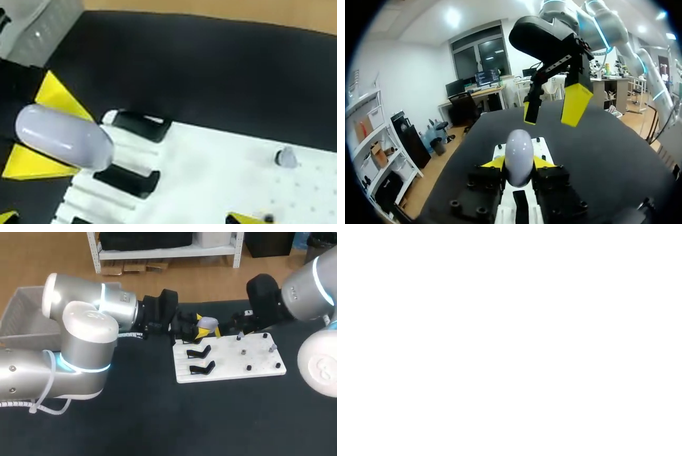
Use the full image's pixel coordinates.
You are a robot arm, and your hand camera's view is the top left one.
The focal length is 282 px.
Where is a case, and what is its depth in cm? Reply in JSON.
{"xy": [65, 135], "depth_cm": 12.8}
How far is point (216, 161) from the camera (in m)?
0.256
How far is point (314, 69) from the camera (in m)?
0.279
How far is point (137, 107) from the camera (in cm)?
32.9
